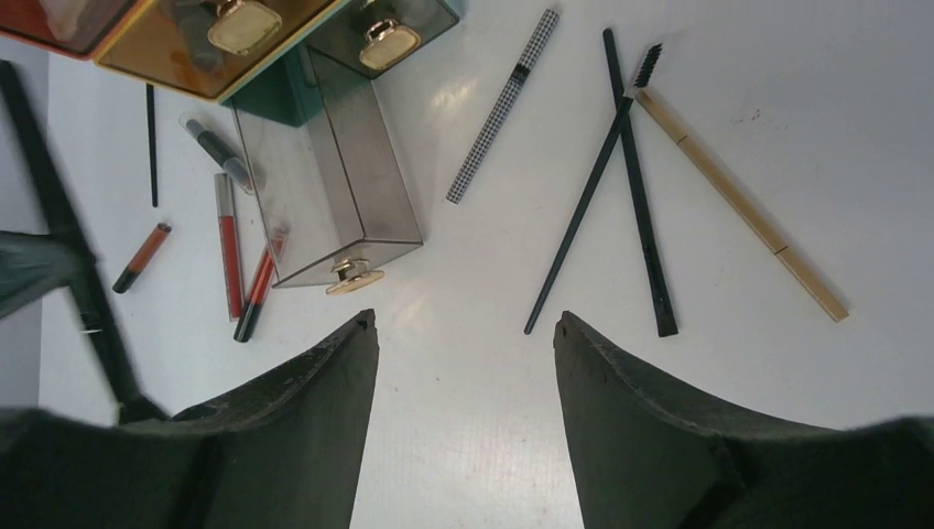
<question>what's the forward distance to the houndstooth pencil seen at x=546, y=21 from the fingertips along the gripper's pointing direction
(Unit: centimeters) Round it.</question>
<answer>21</answer>
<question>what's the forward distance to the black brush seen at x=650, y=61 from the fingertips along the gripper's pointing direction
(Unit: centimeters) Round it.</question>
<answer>16</answer>
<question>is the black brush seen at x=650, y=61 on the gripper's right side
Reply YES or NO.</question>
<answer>YES</answer>
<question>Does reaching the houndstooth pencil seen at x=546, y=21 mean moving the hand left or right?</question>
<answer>right</answer>
